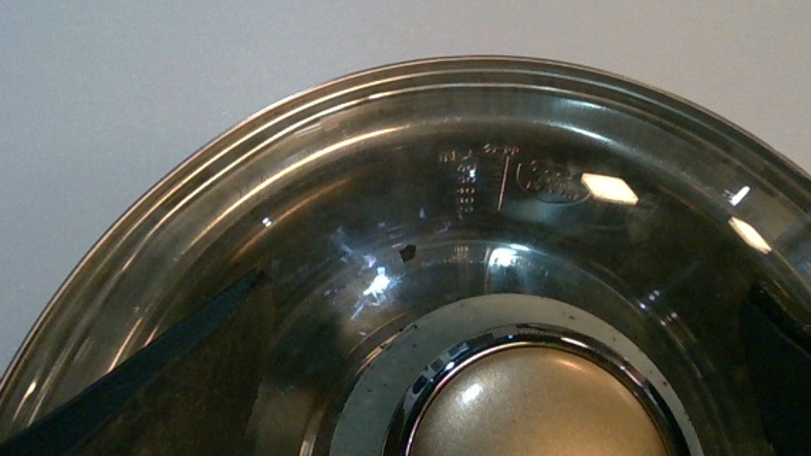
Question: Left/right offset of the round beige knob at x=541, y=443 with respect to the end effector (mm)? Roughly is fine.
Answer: right 4 mm

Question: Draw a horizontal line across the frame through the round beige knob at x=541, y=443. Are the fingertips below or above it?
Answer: above

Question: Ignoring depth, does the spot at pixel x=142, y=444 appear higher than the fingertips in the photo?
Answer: no

